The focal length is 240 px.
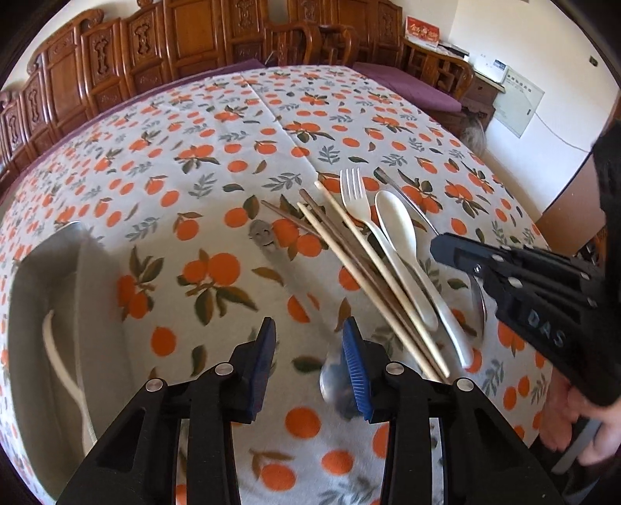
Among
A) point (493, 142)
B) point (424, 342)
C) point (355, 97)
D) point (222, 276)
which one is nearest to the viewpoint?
point (424, 342)

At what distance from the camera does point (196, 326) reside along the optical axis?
14.2cm

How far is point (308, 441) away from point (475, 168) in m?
0.388

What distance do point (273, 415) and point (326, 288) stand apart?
0.299 ft

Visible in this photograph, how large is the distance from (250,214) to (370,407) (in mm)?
168

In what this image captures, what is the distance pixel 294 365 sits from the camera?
13.7 cm

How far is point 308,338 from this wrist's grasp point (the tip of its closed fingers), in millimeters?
20

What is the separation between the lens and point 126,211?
186 millimetres

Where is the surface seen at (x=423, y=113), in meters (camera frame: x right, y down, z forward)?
(0.218, -0.289, 0.354)

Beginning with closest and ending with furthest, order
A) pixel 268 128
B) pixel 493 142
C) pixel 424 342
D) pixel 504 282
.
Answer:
pixel 504 282, pixel 424 342, pixel 268 128, pixel 493 142

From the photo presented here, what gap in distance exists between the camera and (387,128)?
0.961 feet

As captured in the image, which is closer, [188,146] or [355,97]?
[188,146]

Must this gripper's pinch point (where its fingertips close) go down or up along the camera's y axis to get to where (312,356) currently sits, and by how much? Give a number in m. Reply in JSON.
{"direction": "down", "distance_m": 0.022}

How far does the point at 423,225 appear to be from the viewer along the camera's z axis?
0.665 ft

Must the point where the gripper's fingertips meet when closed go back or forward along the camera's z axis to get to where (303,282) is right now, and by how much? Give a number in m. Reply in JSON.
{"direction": "forward", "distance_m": 0.035}

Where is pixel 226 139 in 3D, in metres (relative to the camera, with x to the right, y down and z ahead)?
(-0.102, -0.152, 0.249)

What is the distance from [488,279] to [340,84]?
471 mm

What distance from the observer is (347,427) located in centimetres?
11.9

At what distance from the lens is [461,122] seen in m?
0.841

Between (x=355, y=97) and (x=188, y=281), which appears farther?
(x=355, y=97)

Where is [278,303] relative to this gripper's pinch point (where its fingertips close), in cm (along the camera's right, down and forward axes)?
(-2.1, -0.9, 2.5)

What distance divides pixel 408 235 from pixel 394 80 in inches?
37.48

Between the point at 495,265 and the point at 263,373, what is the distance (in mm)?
121

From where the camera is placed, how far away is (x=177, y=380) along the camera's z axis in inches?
4.83

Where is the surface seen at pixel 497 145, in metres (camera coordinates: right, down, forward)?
(1.286, -0.813, 1.108)

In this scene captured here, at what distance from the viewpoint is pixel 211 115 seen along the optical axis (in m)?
0.285

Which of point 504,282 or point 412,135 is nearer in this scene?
point 504,282
